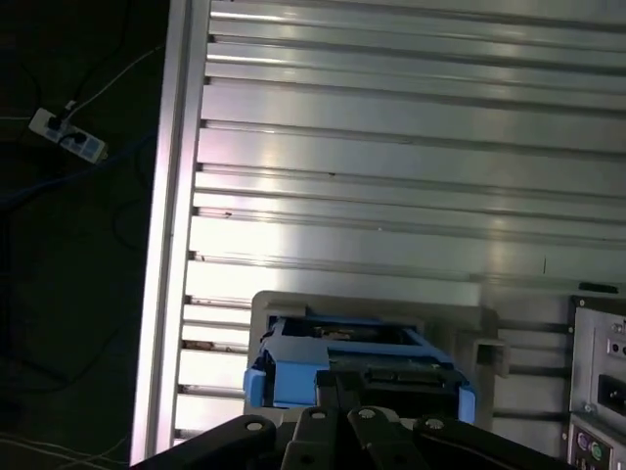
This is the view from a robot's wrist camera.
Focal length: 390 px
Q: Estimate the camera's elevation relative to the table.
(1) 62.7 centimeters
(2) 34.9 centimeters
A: (2)
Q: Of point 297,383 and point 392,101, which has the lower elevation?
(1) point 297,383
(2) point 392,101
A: (2)
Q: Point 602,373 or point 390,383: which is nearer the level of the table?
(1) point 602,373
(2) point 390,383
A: (1)
